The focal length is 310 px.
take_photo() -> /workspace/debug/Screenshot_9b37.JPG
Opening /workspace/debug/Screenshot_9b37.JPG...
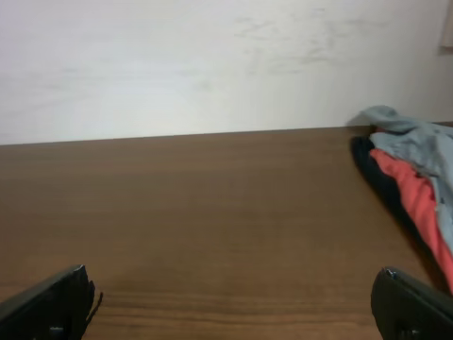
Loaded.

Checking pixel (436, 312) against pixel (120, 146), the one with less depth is pixel (436, 312).
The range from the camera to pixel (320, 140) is 56 cm.
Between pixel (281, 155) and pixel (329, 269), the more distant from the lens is pixel (281, 155).
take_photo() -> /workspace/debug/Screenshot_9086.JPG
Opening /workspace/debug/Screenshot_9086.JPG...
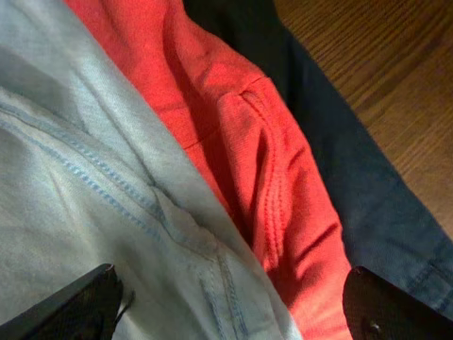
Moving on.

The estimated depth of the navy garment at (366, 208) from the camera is 14 cm.
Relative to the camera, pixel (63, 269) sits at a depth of 12 cm.
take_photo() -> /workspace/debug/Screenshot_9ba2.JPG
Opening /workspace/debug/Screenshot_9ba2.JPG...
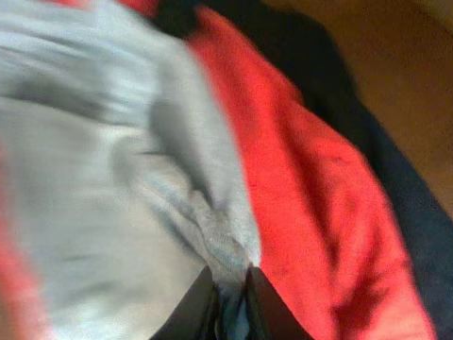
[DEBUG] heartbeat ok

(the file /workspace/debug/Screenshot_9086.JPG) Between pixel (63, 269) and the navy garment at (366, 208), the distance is 13 cm.
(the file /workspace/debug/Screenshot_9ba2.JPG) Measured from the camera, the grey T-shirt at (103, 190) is 22 cm away.
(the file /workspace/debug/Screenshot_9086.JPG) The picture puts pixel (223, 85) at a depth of 13 cm.
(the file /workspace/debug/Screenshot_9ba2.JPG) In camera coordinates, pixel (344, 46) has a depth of 26 cm.
